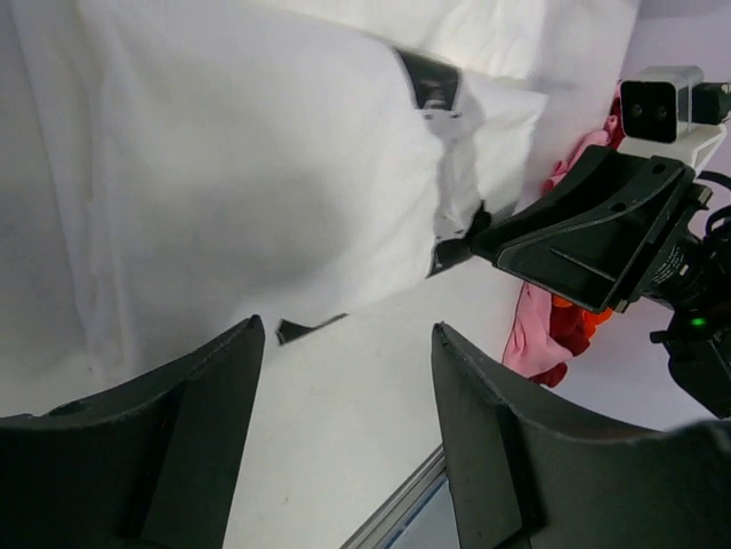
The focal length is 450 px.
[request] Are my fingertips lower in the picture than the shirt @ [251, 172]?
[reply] Yes.
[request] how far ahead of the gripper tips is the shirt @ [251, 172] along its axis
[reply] 2.9cm or so.
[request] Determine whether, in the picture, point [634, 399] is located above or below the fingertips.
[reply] In the picture, point [634, 399] is below the fingertips.
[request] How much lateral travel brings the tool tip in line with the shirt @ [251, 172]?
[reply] 2.8cm to the left, approximately.
